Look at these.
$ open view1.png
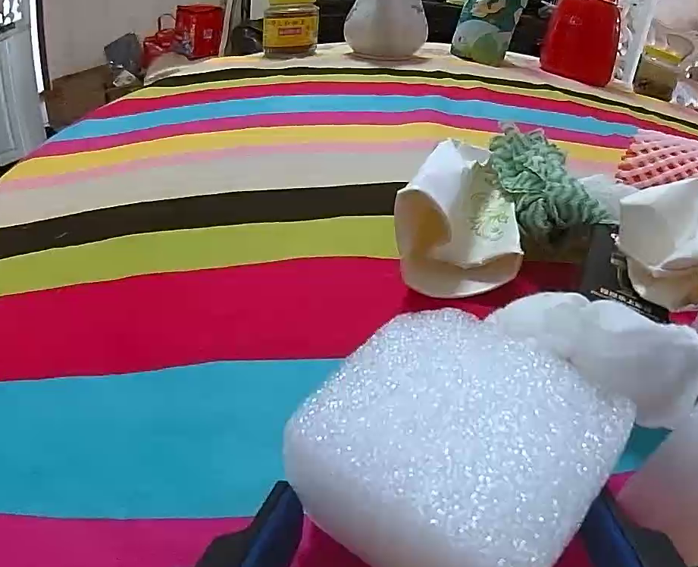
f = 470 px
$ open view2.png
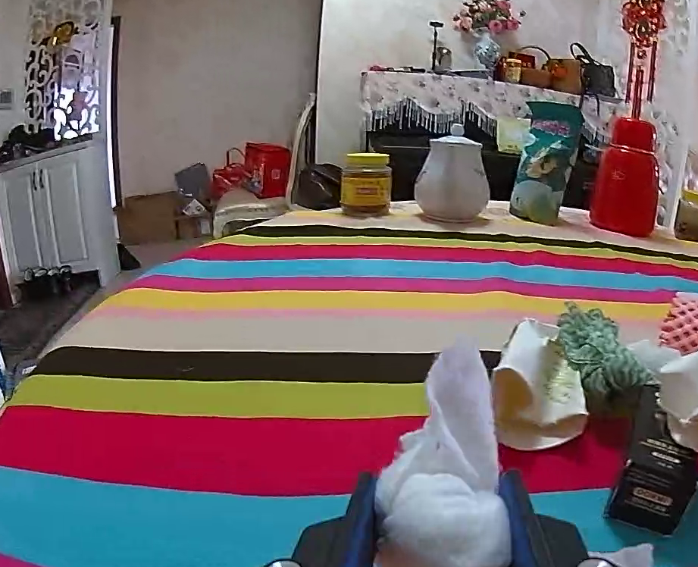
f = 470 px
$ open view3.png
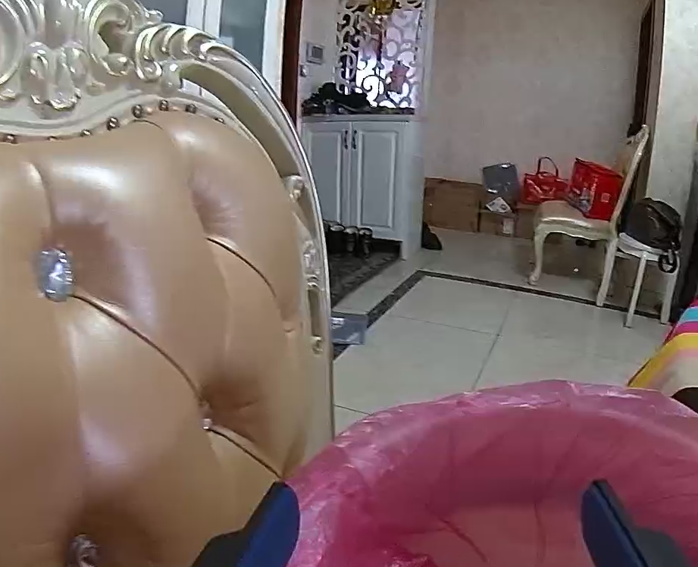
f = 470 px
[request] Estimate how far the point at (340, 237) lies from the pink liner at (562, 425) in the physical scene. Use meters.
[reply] About 3.196 m
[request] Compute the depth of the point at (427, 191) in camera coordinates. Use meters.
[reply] About 4.084 m
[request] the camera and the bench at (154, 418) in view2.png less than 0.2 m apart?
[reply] No
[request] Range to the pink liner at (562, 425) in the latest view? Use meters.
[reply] About 0.217 m
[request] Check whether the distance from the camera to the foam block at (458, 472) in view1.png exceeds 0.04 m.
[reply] Yes
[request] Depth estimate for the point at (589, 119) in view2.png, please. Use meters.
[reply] About 2.430 m
